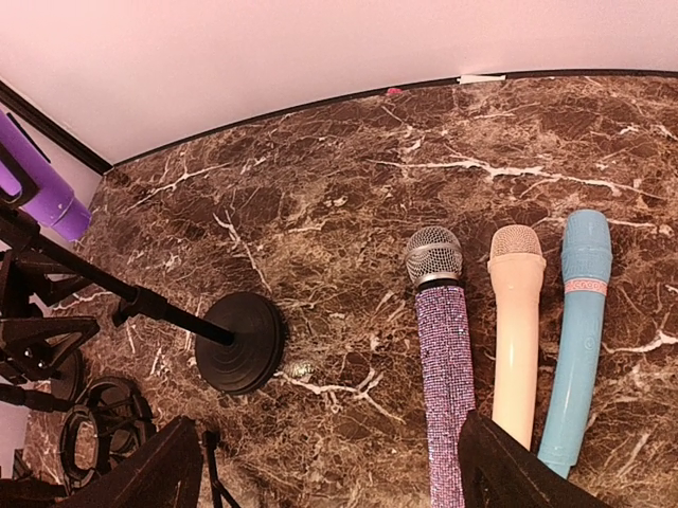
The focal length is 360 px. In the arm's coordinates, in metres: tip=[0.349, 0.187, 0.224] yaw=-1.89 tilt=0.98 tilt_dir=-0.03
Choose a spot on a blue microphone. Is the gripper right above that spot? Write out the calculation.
Blue microphone: pixel (587, 248)
Spot straight below the gripper: (428, 428)
Offset right in the image ≈ 0.144 m
Offset up in the image ≈ 0.114 m
Image right, in the arm's axes = (cos(yaw), sin(yaw)) = (cos(-1.89), sin(-1.89)) = (-0.314, -0.949)
Image up, in the arm's axes = (-sin(yaw), cos(yaw)) = (0.949, -0.314)
Move = offset right × image right + offset up × image up = 0.144 × (-0.314, -0.949) + 0.114 × (0.949, -0.314) = (0.063, -0.172) m
New position = tip + move = (0.349, 0.187) + (0.063, -0.172) = (0.412, 0.015) m
Length of the move = √(0.063² + (-0.172)²) = 0.183 m
Lined up (within 0.02 m)? 0.183 ≥ 0.02, so no
